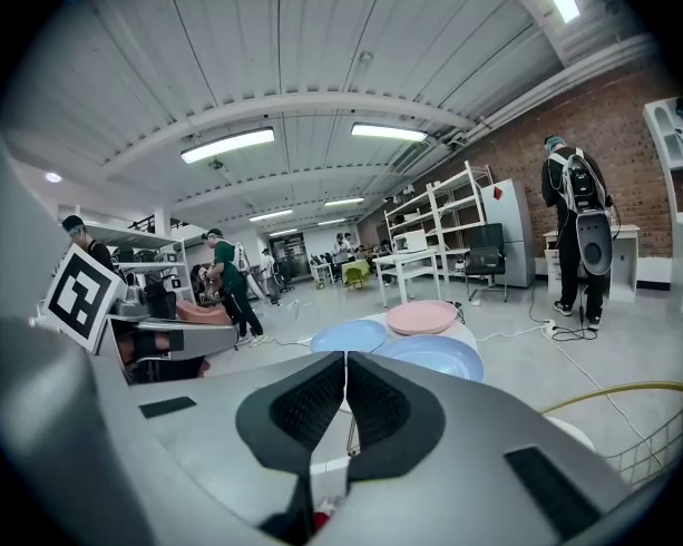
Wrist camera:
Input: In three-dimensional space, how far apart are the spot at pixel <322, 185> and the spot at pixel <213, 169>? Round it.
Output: about 261 cm
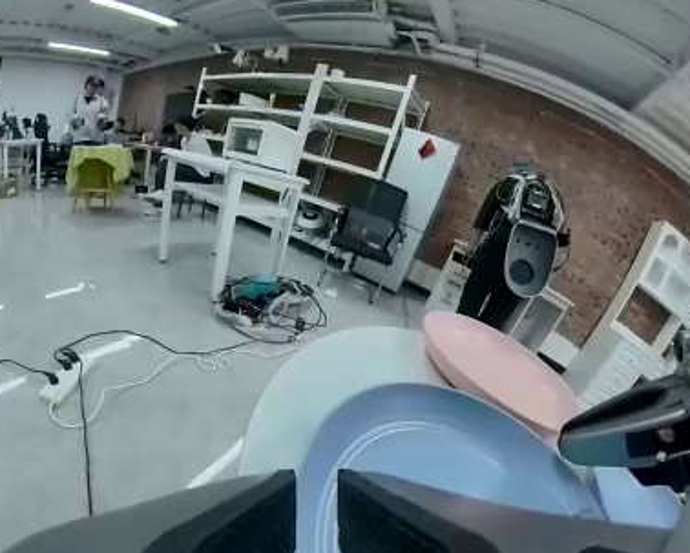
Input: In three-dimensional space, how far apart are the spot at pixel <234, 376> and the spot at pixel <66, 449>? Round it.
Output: about 66 cm
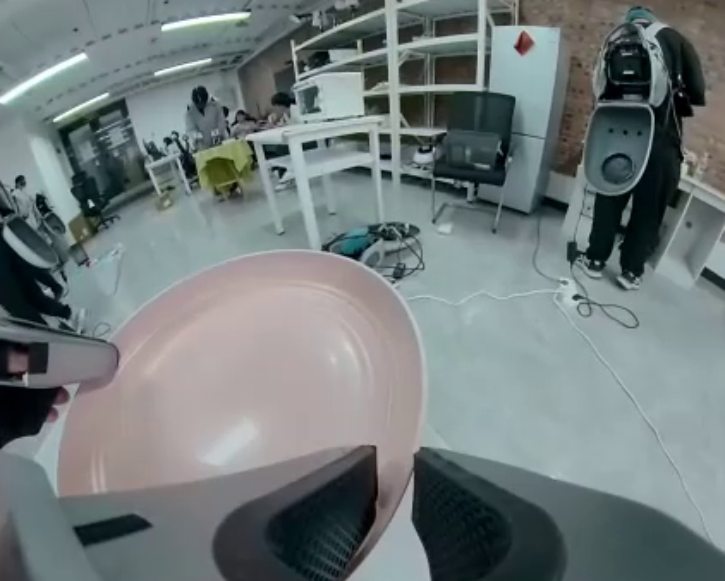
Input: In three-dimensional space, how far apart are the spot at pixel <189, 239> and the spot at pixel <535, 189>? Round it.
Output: about 314 cm
